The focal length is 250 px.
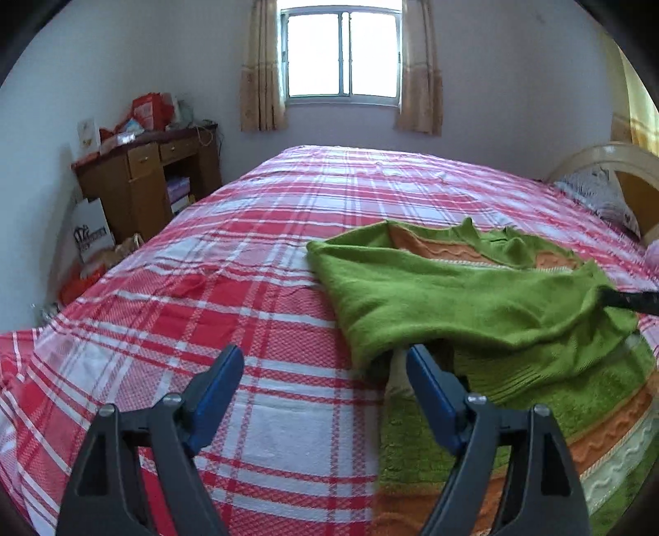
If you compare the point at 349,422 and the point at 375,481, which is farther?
the point at 349,422

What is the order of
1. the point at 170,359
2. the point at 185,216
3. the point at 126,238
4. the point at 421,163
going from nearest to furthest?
the point at 170,359
the point at 185,216
the point at 421,163
the point at 126,238

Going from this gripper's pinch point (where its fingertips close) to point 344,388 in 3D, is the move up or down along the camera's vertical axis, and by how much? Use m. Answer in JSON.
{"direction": "down", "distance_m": 0.028}

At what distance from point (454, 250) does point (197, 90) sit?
97.08 inches

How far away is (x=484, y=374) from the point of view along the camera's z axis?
0.412 ft

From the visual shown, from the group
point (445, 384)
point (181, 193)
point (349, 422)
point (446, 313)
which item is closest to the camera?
point (445, 384)

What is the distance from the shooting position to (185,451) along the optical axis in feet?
0.16

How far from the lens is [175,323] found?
0.542 feet

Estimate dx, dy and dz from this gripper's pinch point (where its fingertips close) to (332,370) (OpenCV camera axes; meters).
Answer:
(0.006, 0.019, 0.016)

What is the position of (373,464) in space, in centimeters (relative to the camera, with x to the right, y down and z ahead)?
(2.6, 9.1, 9.9)

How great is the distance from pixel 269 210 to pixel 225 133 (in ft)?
6.73

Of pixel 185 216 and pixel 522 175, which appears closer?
pixel 185 216

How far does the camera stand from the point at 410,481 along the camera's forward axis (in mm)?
84

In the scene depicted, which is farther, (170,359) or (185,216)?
(185,216)

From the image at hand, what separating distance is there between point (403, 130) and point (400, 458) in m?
2.17

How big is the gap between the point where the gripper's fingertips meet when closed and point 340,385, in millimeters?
29

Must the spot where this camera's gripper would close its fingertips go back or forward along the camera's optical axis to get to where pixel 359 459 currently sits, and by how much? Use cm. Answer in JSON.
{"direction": "back", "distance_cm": 2.9}

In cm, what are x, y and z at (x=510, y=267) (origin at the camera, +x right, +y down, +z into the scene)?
(23.1, -1.6, 24.7)

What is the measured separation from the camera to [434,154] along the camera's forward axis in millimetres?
1770

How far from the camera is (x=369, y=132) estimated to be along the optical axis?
1.77 metres

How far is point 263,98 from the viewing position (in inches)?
61.79

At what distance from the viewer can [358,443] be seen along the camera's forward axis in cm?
10.9

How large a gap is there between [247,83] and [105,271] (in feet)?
5.57

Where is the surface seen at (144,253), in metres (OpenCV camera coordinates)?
(-0.239, -0.037, 0.279)

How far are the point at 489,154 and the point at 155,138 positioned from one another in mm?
2554

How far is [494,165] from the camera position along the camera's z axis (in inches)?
66.85

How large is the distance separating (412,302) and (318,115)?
2066 millimetres
